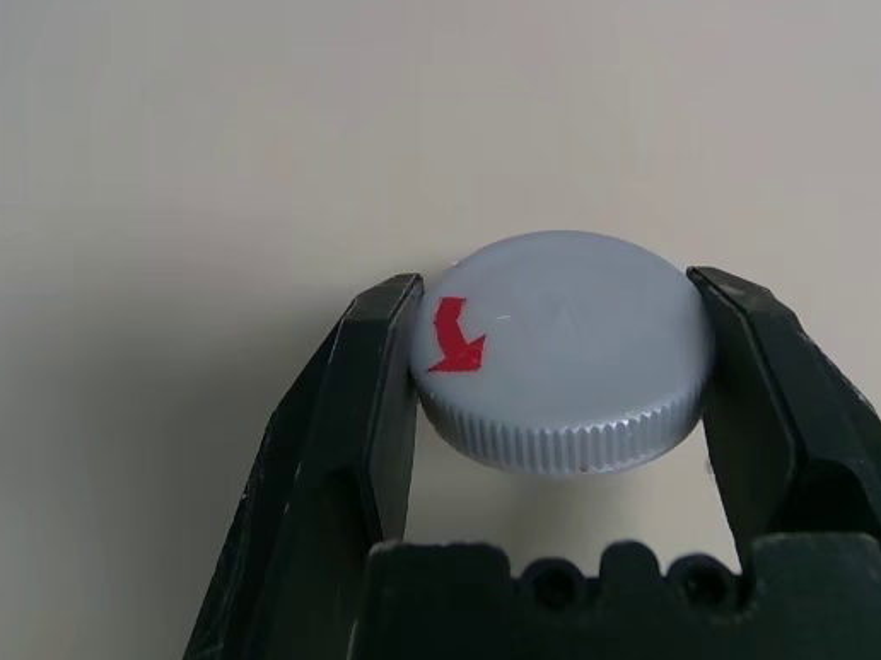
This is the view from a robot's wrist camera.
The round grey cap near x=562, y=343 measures 5 centimetres across.
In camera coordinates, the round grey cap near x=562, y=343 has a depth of 10 centimetres.
